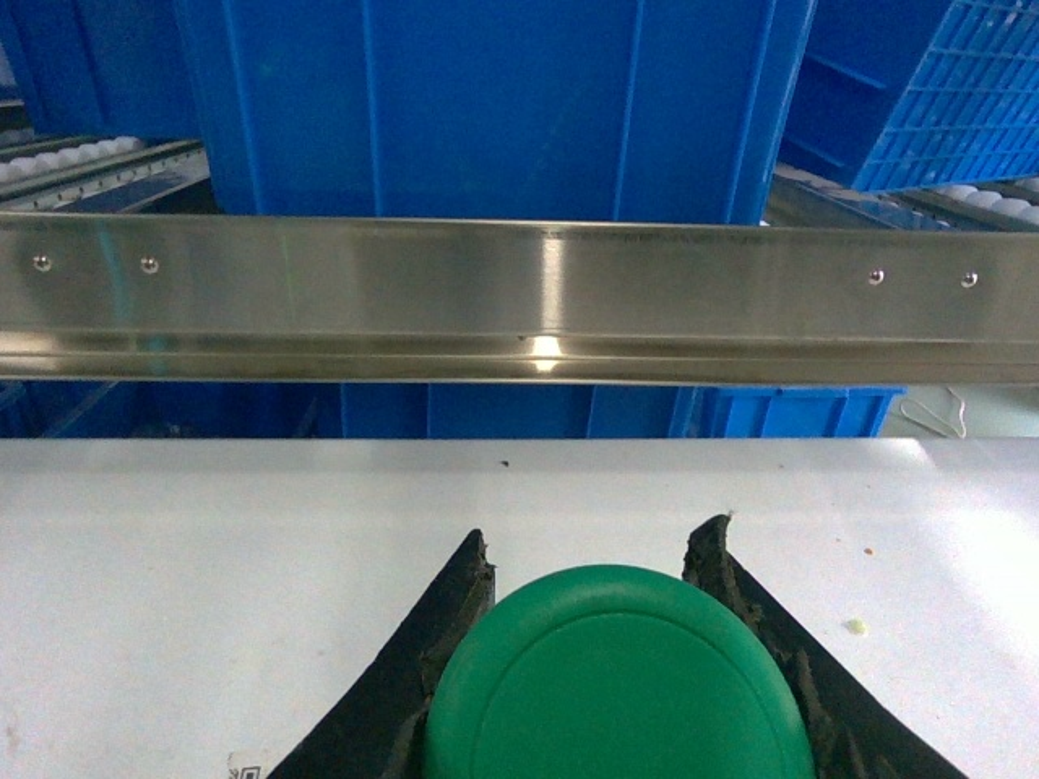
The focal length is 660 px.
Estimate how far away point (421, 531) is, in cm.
40.5
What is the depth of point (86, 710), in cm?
31.2
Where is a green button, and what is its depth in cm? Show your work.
Pixel: (617, 682)
Edge pixels: (444, 671), (781, 671)
Span in pixels = 781 − 444 = 337 px
Actual span ≈ 3.5 cm
Depth = focal length × actual span / span in pixels = 660 × 3.5 / 337 = 6.9 cm
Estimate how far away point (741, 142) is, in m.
0.362
